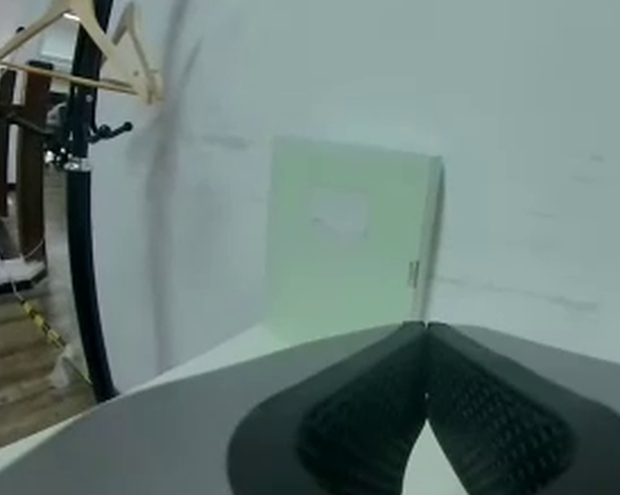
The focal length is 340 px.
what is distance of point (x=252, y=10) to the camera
594 mm.
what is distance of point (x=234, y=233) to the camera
718 mm.
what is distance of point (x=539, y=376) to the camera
72 mm.
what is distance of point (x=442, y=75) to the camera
415 mm.
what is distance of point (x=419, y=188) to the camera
404 mm.
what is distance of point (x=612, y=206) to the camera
327 mm.
